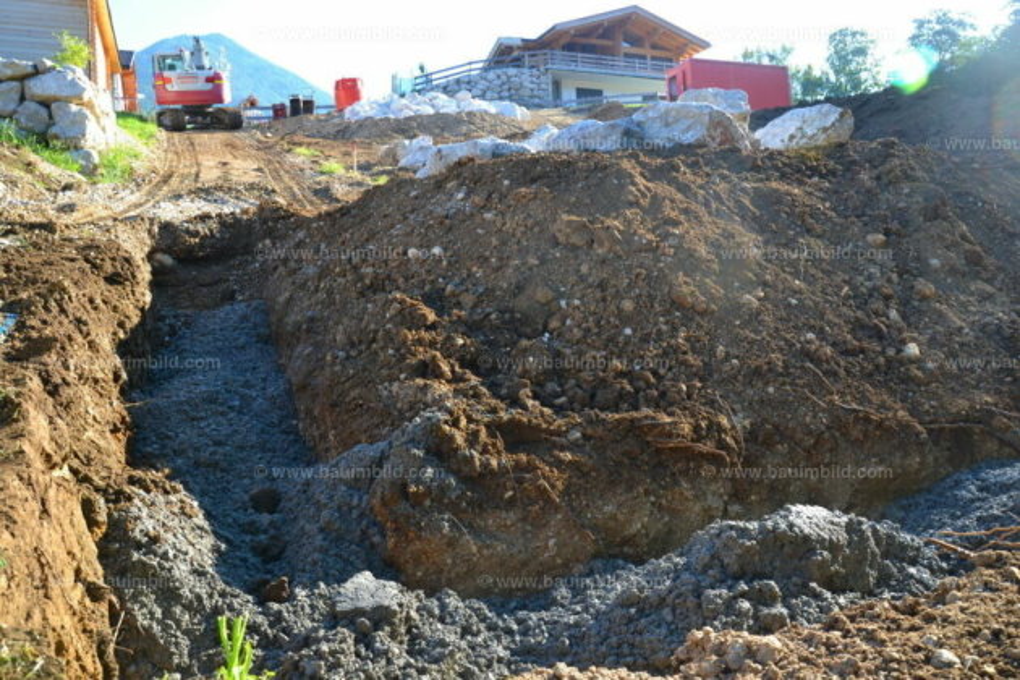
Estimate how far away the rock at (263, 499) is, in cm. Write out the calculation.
Endpoints: (248, 499), (281, 499)
True size: about 18.6 cm
Size in the image = 281 - 248 = 33 px
Focal length: about 920 px
Depth = focal length * true size / size in the image = 920 * 18.6 / 33 = 518.5 cm
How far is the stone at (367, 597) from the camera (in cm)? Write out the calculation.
Endpoints: (333, 596), (402, 596)
True size: about 31.9 cm
Size in the image = 402 - 333 = 69 px
Depth = focal length * true size / size in the image = 920 * 31.9 / 69 = 425.3 cm
